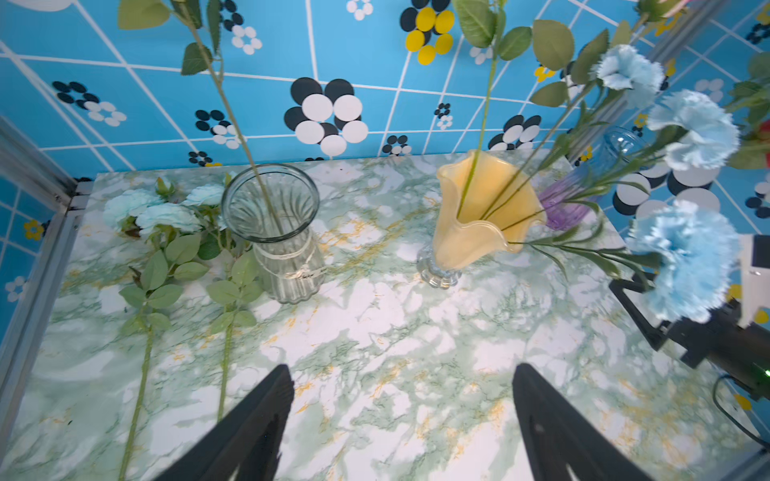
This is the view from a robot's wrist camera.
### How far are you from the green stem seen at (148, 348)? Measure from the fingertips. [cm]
44.7 cm

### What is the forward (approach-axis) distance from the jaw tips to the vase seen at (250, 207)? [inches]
8.6 in

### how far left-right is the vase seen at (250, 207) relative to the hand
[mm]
Left by 168 mm

